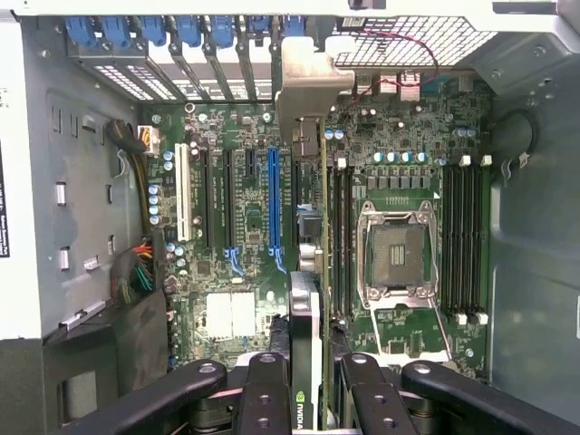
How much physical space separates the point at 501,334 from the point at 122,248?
34.5cm

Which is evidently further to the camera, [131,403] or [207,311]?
[207,311]

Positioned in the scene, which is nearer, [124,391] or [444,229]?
[124,391]

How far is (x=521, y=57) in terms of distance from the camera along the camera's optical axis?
0.776 feet

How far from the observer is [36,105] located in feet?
0.616

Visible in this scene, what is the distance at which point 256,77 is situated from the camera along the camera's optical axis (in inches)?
10.39

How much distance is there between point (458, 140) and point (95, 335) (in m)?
0.335

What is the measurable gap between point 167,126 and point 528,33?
28.0cm

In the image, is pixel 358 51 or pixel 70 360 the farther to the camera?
pixel 358 51

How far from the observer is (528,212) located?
11.50 inches

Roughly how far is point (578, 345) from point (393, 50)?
0.802 ft

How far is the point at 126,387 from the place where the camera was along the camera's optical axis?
0.234m

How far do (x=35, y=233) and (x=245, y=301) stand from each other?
0.611ft

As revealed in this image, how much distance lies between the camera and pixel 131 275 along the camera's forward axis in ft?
0.900

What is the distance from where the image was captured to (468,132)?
1.078 feet

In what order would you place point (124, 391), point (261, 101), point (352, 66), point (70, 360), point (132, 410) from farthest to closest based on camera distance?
1. point (261, 101)
2. point (352, 66)
3. point (124, 391)
4. point (70, 360)
5. point (132, 410)

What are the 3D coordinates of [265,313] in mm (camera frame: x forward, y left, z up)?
(338, 23, -87)

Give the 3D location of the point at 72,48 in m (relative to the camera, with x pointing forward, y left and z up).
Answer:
(0.212, 0.131, 0.104)

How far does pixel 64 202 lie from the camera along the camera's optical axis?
0.689 ft

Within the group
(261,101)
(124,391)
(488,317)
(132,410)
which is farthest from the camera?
(488,317)

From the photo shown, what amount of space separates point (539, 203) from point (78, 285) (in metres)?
0.340

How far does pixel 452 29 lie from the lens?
0.735 ft

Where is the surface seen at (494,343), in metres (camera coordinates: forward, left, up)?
(0.339, -0.197, -0.116)
